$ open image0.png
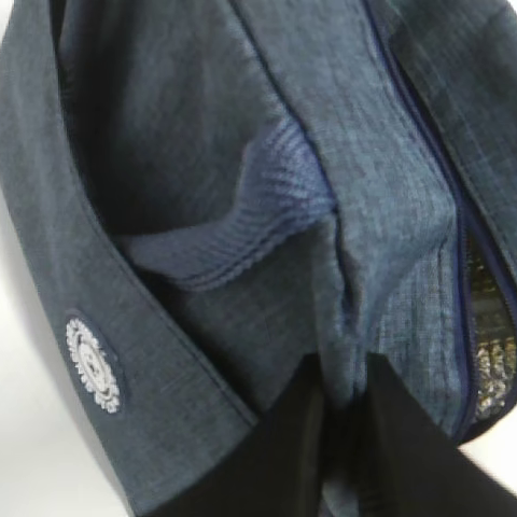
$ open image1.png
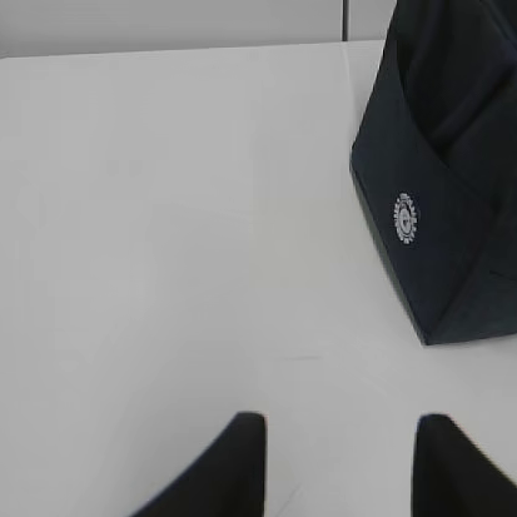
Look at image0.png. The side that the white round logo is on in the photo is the left.
